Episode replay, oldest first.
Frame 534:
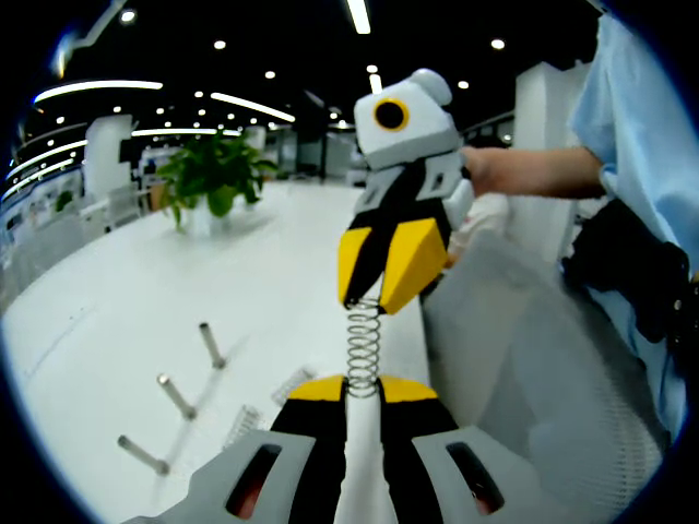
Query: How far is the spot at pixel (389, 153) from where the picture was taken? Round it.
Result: 17 cm
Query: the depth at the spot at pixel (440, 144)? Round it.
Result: 15 cm
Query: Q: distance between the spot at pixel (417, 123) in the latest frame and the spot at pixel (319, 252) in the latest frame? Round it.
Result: 40 cm
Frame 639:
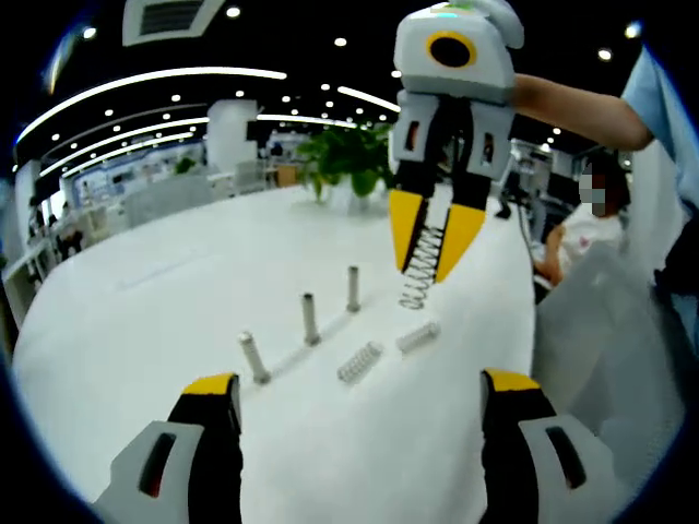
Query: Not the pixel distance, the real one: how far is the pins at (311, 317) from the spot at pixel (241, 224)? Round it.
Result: 50 cm
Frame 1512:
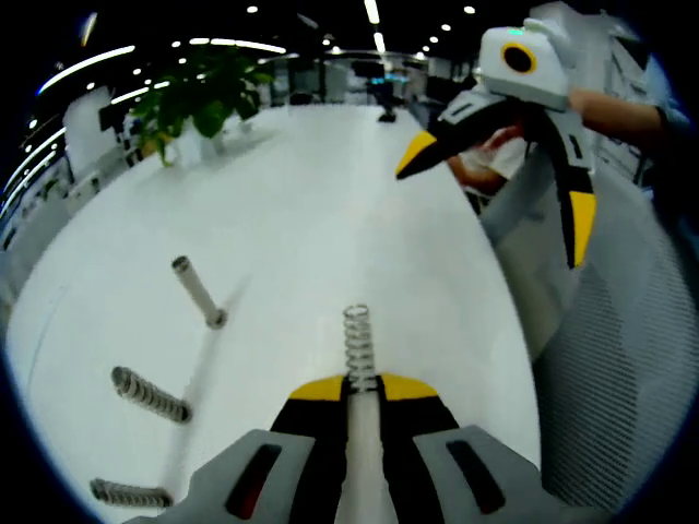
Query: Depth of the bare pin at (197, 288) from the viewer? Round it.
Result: 12 cm
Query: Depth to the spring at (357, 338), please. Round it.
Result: 13 cm
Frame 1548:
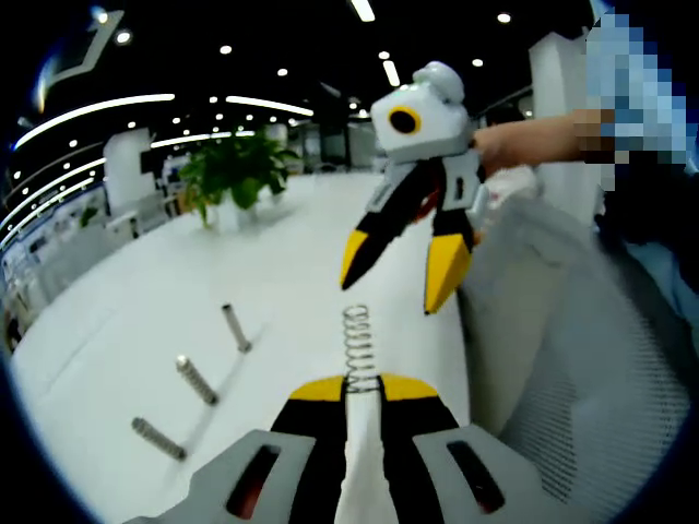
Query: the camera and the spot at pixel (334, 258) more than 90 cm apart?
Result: nope
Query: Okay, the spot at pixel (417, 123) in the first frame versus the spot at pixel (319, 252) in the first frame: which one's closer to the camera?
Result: the spot at pixel (417, 123) in the first frame
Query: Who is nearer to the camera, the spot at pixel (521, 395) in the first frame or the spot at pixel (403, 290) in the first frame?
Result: the spot at pixel (403, 290) in the first frame
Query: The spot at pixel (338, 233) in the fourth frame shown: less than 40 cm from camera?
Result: nope
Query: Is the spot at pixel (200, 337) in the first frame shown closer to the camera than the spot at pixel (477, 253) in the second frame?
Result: yep
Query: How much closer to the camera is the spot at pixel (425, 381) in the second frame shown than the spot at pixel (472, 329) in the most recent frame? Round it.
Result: 5 cm
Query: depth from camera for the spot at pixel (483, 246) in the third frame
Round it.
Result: 22 cm
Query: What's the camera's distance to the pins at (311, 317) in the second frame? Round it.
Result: 22 cm
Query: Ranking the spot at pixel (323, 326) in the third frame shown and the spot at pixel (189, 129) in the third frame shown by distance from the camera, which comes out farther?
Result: the spot at pixel (189, 129) in the third frame shown
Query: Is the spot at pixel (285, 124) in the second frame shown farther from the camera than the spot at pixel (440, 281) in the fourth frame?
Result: yep
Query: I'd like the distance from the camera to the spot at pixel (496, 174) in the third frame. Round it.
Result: 69 cm
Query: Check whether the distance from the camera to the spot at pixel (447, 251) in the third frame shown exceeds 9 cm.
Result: yep
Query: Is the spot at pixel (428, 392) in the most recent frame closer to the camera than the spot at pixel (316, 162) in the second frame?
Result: yep
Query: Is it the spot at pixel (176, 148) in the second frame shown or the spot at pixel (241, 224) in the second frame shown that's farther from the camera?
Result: the spot at pixel (176, 148) in the second frame shown
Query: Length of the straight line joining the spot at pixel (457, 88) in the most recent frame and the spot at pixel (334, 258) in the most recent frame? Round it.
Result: 33 cm
